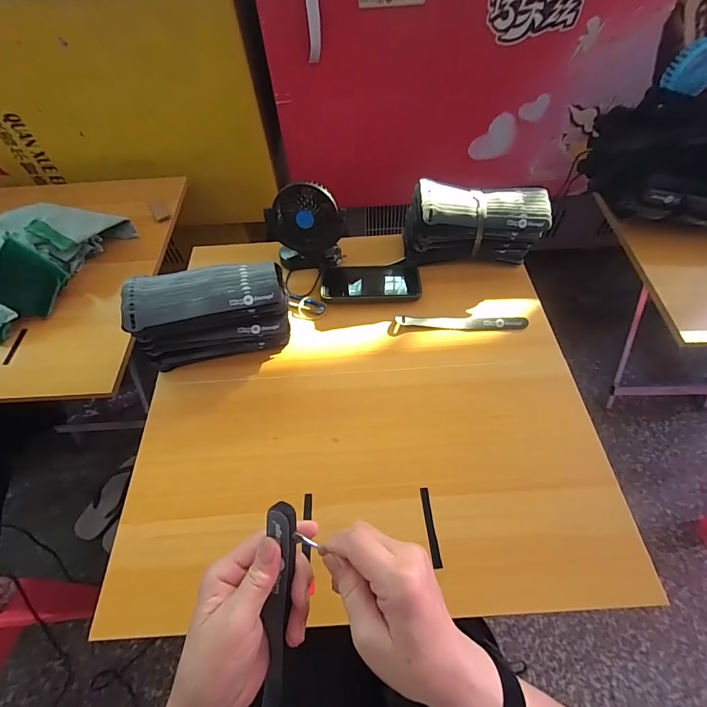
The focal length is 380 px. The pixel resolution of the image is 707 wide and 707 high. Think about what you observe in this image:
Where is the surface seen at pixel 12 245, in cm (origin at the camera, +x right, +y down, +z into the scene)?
(-59.2, -18.8, 65.7)

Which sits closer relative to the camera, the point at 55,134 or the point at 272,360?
the point at 272,360

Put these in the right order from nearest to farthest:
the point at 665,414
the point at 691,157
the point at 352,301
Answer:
the point at 352,301, the point at 691,157, the point at 665,414

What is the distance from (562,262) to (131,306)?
130.5cm

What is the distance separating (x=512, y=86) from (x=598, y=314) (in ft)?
2.403

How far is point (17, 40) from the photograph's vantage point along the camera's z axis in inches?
30.07

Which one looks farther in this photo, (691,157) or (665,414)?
(665,414)

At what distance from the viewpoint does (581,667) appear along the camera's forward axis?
78.1cm

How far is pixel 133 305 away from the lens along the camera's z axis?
1.604ft

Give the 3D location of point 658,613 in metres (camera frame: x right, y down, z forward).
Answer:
(0.659, 0.562, 0.819)

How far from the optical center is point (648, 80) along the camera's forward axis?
82.2 centimetres

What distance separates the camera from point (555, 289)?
4.377ft

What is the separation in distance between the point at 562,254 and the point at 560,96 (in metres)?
0.549

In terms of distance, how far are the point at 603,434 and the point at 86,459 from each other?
4.868ft

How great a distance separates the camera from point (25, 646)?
2.717 feet

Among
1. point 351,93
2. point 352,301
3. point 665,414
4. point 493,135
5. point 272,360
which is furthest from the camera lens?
point 665,414

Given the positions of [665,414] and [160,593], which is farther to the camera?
[665,414]

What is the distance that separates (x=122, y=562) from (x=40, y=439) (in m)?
0.817

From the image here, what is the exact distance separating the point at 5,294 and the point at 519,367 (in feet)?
2.829

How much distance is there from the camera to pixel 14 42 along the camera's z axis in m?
0.763

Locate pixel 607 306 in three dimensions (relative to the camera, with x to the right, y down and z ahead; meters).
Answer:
(0.787, -0.146, 1.173)

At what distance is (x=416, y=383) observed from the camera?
555 mm

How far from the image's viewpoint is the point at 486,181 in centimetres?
102.1
